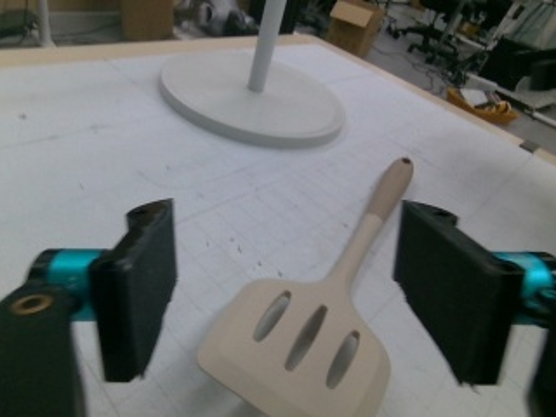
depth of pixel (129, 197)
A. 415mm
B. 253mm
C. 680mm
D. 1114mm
B
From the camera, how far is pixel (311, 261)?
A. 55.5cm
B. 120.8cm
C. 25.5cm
C
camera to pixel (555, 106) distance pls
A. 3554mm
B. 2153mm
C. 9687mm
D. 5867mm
A
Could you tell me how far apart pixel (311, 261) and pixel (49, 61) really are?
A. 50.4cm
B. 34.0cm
B
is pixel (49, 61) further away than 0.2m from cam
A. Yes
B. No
A
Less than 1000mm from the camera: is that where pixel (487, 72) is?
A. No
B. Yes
A
